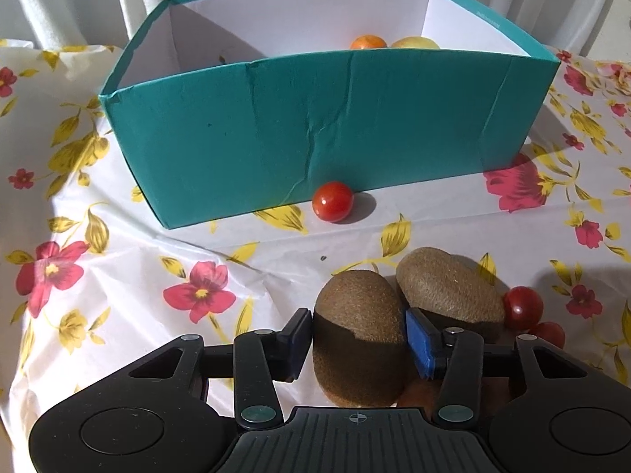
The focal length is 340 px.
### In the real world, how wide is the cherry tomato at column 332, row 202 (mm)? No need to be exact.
26

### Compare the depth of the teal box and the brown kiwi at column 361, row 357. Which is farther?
teal box

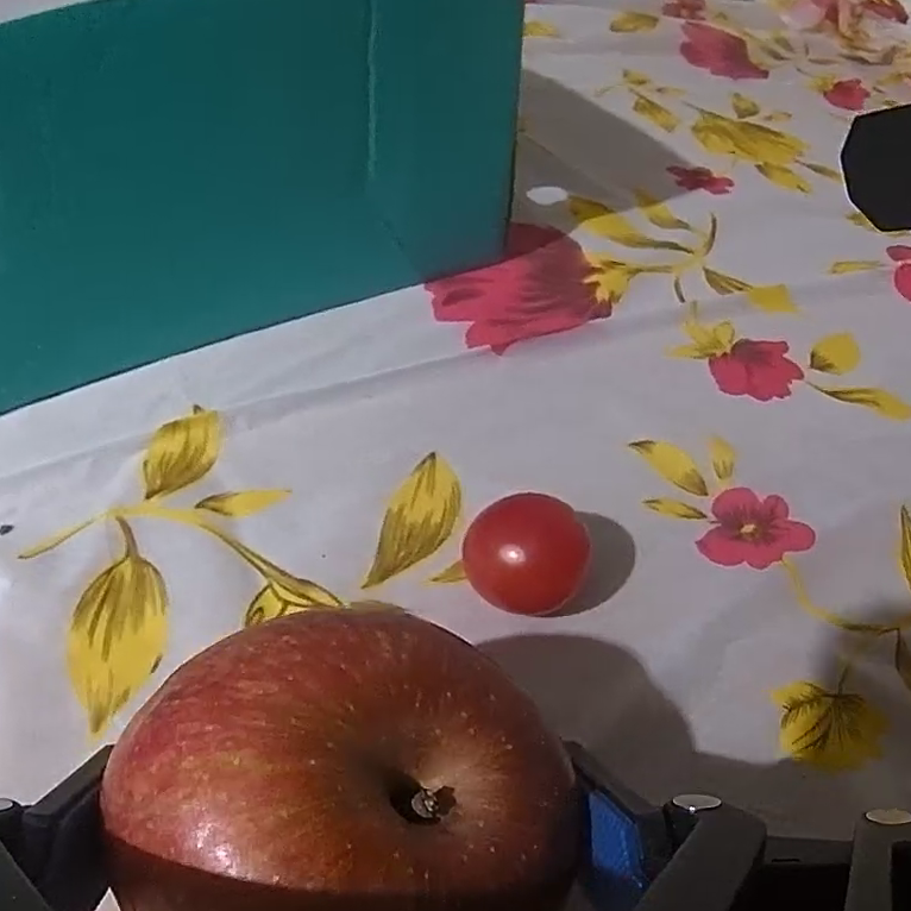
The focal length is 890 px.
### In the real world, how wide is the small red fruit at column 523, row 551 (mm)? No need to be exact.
26

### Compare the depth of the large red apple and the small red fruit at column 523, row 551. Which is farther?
small red fruit

